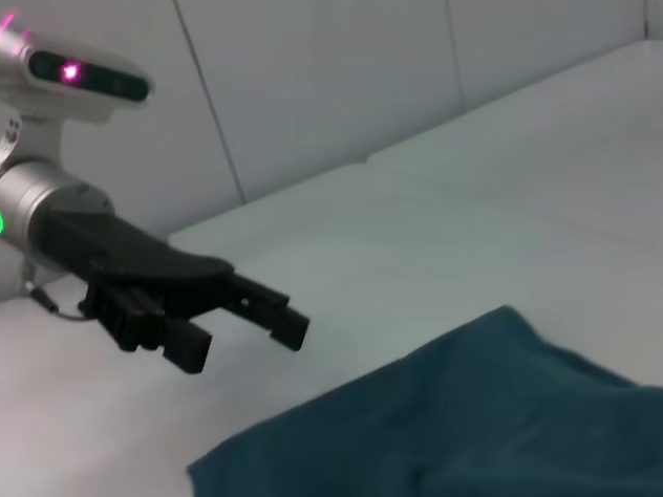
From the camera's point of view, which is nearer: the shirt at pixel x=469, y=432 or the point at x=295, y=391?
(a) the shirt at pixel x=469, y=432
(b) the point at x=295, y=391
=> (a)
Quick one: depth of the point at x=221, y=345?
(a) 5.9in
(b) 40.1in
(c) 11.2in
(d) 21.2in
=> (d)
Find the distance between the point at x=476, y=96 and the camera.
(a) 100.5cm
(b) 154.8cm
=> (a)
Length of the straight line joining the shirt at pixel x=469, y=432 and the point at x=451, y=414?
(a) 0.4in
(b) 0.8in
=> (b)
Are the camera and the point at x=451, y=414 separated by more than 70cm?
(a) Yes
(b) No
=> (b)
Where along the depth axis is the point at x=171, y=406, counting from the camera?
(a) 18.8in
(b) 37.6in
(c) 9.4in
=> (a)
